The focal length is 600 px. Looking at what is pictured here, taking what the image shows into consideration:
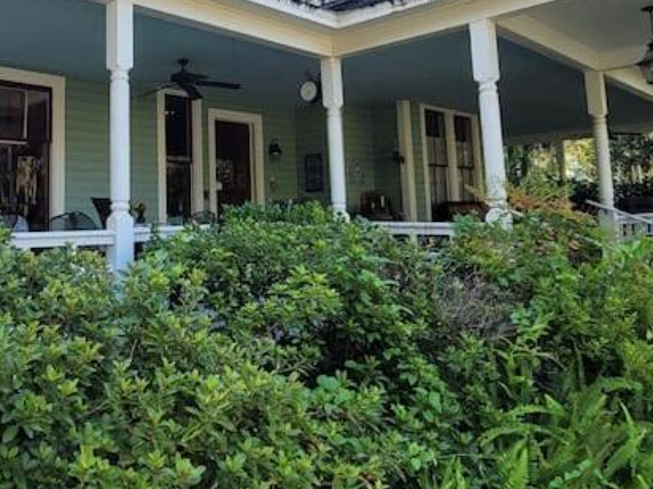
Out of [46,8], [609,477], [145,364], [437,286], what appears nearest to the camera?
[145,364]

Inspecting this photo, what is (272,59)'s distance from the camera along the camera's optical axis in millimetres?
7527

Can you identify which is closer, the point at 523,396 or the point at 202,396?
the point at 202,396

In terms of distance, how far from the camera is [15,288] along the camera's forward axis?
2.15 metres

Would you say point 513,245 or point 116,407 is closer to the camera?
point 116,407

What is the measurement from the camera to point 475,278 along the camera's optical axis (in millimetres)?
4442

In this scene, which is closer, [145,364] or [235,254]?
[145,364]

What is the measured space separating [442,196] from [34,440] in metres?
11.0

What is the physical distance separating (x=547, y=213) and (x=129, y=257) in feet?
11.0

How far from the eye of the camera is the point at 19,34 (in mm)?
5552

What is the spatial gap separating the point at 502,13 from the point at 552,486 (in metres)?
4.54

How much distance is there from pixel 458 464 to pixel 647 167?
86.6 feet

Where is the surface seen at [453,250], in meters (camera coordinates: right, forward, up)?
(0.85, 4.62, 0.00)

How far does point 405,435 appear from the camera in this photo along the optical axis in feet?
10.0

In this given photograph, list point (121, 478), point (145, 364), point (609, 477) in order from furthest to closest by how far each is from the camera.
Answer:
1. point (609, 477)
2. point (145, 364)
3. point (121, 478)

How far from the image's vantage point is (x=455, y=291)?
13.6 ft

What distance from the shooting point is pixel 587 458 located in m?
3.47

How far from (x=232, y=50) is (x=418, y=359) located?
4861 mm

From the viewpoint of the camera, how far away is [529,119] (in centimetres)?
1394

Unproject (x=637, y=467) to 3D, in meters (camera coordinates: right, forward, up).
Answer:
(1.43, 3.45, -1.03)

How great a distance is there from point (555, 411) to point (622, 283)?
1.26m

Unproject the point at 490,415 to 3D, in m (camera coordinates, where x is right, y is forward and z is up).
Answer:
(0.78, 3.46, -0.84)

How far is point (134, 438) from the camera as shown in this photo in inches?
75.1
